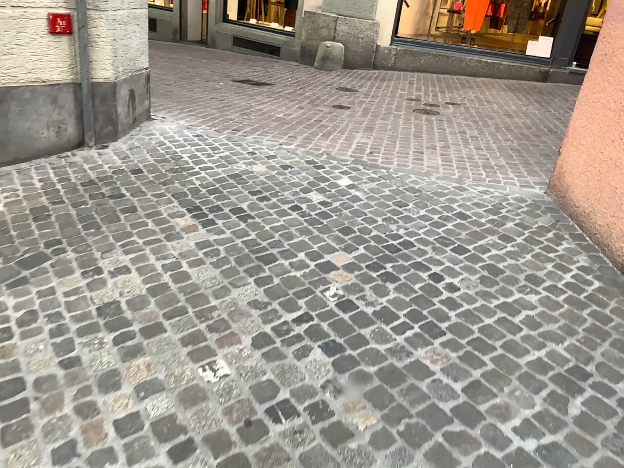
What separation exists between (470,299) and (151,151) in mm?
2510

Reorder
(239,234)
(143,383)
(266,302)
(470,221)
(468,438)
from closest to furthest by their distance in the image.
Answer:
(468,438) < (143,383) < (266,302) < (239,234) < (470,221)

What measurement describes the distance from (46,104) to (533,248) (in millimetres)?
3144

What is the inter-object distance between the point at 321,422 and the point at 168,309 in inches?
33.4

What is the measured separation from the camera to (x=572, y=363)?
6.54 ft

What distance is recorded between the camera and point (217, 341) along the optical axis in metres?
2.03

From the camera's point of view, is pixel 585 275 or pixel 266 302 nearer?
pixel 266 302

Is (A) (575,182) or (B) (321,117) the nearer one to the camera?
(A) (575,182)

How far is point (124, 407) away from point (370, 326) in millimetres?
976

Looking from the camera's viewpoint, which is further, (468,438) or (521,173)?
(521,173)

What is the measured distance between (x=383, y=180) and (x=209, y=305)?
169 cm

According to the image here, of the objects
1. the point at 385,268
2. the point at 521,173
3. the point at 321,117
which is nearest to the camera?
the point at 385,268

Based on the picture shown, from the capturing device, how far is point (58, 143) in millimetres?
3580

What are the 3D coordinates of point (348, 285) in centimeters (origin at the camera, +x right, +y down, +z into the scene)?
(19, 23, 238)

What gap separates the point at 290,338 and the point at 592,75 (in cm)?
244

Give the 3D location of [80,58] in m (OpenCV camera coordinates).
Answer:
(-1.51, -1.17, 3.46)

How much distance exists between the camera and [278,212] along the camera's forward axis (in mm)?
2971

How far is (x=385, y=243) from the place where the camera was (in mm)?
2727

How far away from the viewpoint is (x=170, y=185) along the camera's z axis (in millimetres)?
3260

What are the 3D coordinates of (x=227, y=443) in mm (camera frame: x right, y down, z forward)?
(-251, 655, 1621)

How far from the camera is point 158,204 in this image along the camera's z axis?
3025mm

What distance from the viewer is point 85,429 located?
64.9 inches

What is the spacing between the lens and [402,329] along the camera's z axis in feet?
6.95
